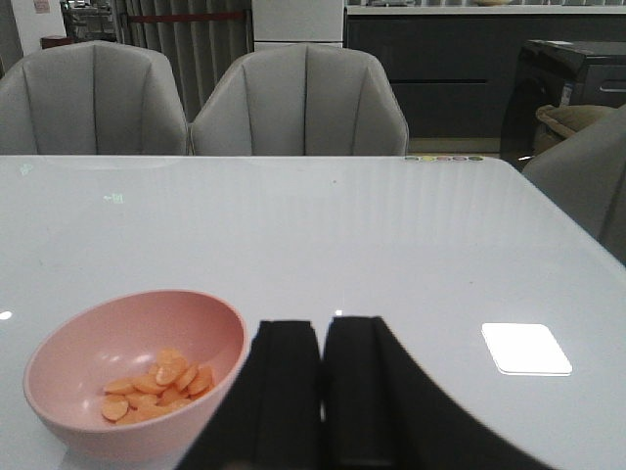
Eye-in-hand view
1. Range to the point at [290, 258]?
Roughly 53.3 cm from the viewpoint.
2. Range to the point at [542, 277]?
Around 49.7 cm.
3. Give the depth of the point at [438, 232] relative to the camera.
Roughly 59.2 cm from the viewpoint.
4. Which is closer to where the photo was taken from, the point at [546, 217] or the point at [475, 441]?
Closer: the point at [475, 441]
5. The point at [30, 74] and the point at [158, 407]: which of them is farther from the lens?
The point at [30, 74] is farther.
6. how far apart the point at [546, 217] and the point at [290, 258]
About 34.5 cm apart.
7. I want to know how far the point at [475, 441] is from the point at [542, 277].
About 47.8 cm apart.
